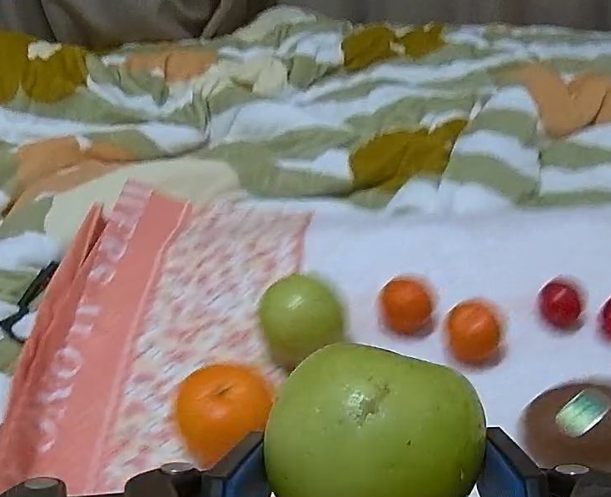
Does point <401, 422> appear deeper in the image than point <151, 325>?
no
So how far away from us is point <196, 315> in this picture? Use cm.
42.7
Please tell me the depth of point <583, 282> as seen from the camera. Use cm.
40.5
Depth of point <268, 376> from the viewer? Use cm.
37.7
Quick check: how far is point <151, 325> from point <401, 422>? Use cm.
33.1
